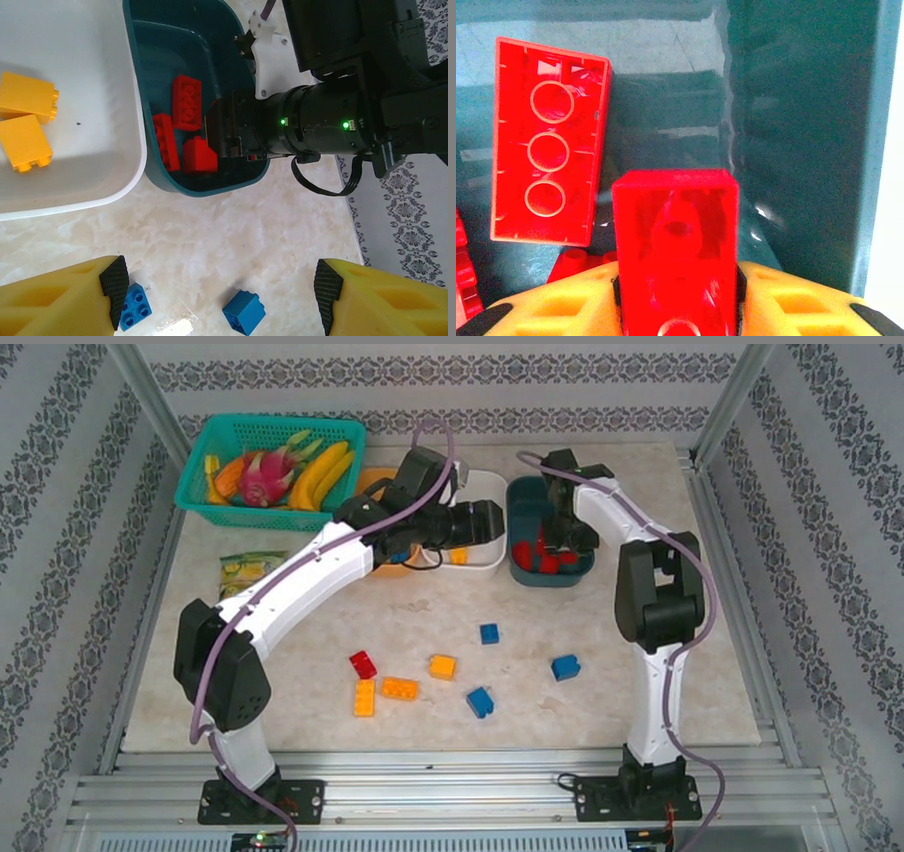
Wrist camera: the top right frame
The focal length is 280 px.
Operator: In this picture, how far from the camera is pixel column 873, row 221? I need it in cm. Number only.
Robot: 6.7
Operator: In this picture, how far from the camera is the teal tray at column 792, row 105? I need it in cm. Number only.
Robot: 8.8
Operator: In this picture, how far from the camera is pixel column 765, row 144? I need it in cm. Number only.
Robot: 10.3
Operator: In this picture, how far from the camera is pixel column 596, row 301? I need it in cm. Number only.
Robot: 6.5
Operator: In this picture, how far from the camera is pixel column 618, row 311? I need it in cm. Number only.
Robot: 8.5
